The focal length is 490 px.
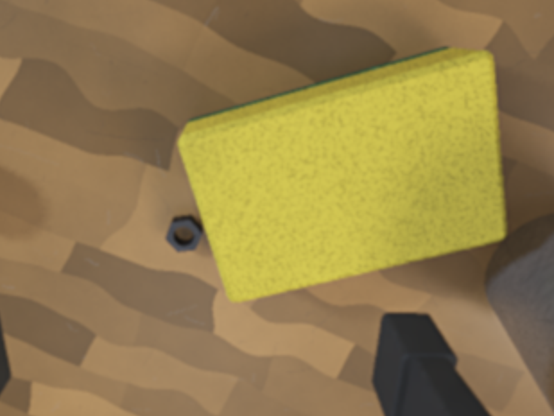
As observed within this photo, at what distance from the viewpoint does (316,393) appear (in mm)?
226

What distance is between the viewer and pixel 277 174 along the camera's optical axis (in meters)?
0.155

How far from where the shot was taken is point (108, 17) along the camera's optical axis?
6.40 inches

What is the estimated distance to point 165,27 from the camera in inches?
6.52

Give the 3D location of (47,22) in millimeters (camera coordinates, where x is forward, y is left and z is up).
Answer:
(161, 80, 64)

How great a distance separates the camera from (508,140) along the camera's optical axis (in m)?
0.190

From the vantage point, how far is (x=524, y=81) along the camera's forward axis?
183mm

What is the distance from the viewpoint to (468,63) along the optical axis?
0.148m

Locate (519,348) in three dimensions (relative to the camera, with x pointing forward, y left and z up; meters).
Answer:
(0.179, -0.084, -0.050)

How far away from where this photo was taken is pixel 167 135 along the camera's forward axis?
178 millimetres

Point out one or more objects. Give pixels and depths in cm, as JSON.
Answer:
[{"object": "sponge", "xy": [350, 173], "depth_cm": 15.6}, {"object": "nut", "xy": [183, 242], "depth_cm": 19.0}]

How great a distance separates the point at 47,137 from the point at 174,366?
0.114m
